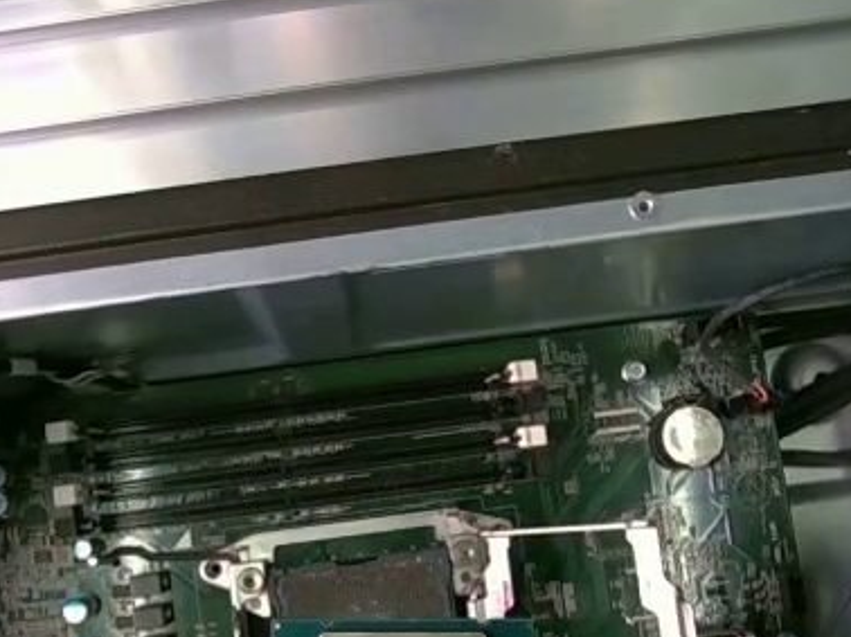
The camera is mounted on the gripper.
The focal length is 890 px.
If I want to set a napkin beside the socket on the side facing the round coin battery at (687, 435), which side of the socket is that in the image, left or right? Right.
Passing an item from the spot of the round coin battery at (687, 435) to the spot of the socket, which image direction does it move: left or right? Left.
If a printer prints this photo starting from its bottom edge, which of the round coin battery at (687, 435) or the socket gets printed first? The socket.
